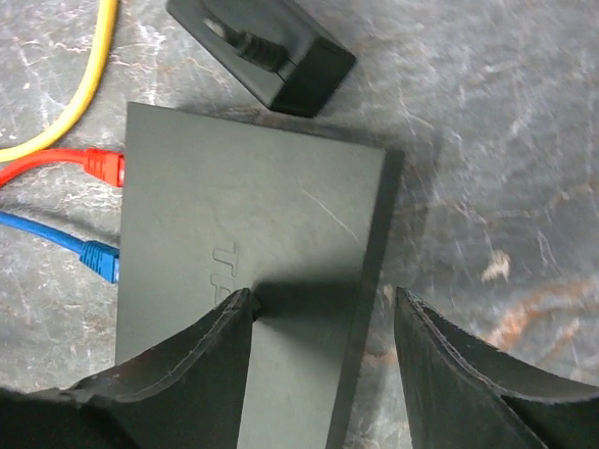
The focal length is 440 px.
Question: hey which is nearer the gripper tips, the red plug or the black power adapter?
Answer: black power adapter

